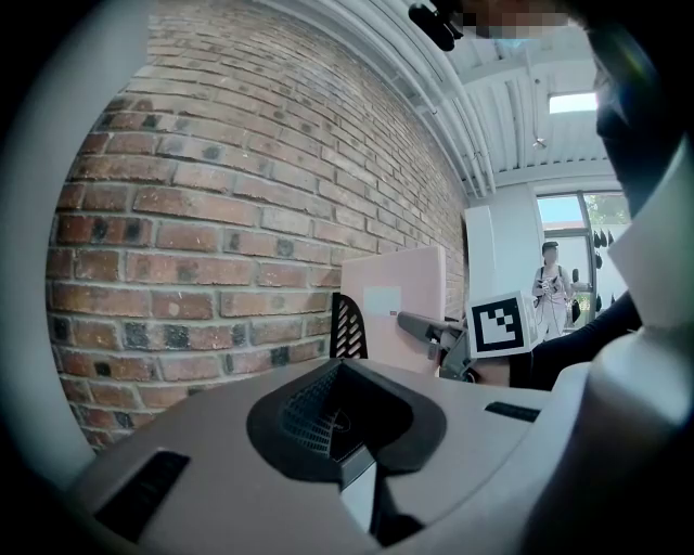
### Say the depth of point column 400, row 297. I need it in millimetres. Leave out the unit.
285

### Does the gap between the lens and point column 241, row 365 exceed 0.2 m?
yes

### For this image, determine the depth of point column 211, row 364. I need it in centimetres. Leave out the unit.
23.3

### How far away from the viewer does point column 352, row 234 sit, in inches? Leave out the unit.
18.5

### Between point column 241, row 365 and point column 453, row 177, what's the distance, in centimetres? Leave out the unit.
252.5

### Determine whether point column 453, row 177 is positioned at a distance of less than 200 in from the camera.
yes

